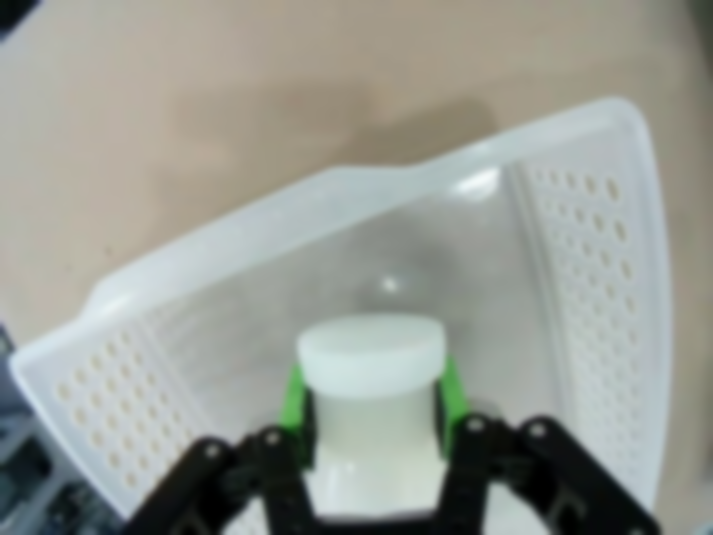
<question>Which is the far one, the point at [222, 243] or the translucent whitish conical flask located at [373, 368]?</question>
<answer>The translucent whitish conical flask located at [373, 368]</answer>
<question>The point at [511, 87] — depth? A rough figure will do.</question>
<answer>0.14 m</answer>
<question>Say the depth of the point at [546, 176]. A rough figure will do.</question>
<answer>0.13 m</answer>
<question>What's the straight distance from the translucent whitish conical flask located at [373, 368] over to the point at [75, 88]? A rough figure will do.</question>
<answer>0.18 m</answer>
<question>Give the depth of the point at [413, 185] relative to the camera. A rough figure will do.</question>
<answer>0.08 m</answer>
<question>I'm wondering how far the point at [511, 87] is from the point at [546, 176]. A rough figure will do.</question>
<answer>0.04 m</answer>
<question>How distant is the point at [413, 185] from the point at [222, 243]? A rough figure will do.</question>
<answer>0.04 m</answer>
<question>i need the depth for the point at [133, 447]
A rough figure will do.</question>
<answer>0.15 m</answer>
